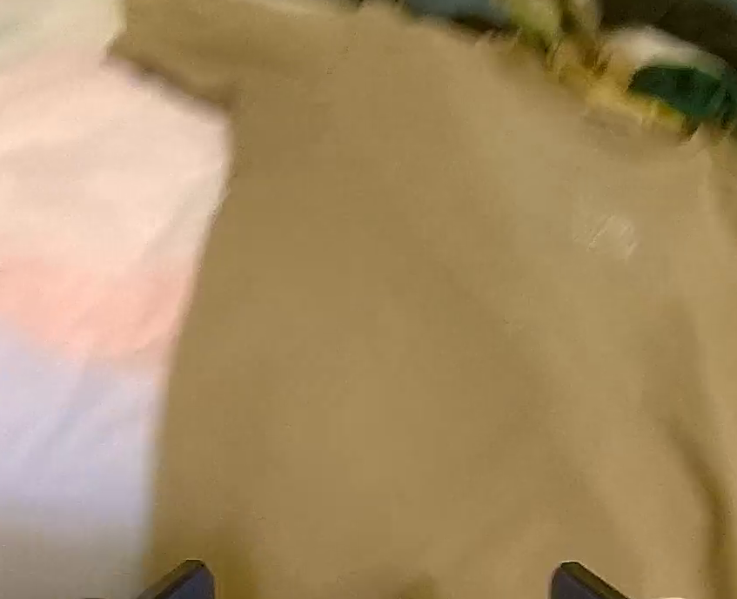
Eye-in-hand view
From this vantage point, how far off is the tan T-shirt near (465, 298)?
The tan T-shirt near (465, 298) appears at a camera distance of 30.6 centimetres.

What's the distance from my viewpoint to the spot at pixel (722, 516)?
The distance between the lens and the spot at pixel (722, 516) is 26.1 centimetres.

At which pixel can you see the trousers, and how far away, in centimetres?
I can't see the trousers here.

